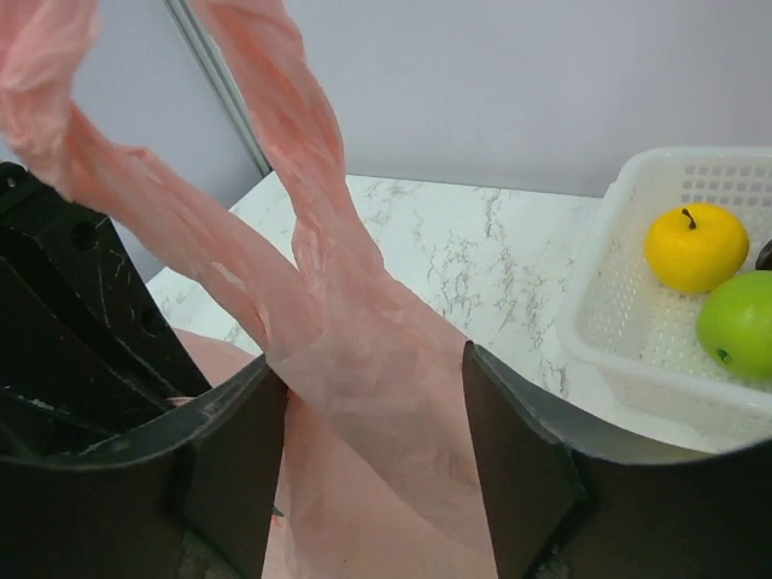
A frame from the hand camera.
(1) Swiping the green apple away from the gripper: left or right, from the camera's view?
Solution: Right.
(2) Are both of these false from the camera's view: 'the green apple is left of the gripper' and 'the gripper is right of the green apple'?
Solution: Yes.
